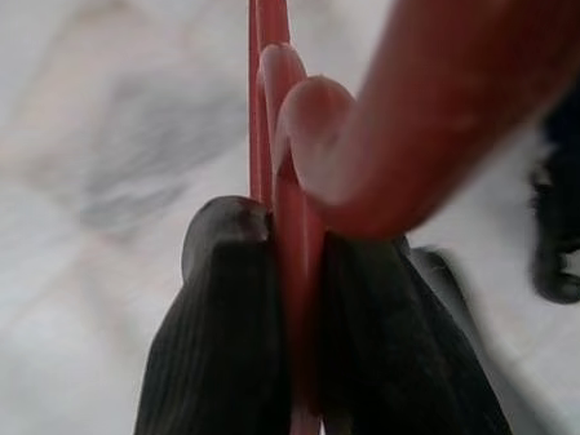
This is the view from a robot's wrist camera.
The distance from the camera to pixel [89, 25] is 59.5 cm.
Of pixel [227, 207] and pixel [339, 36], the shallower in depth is pixel [227, 207].
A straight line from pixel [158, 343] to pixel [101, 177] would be 61.0 cm long.
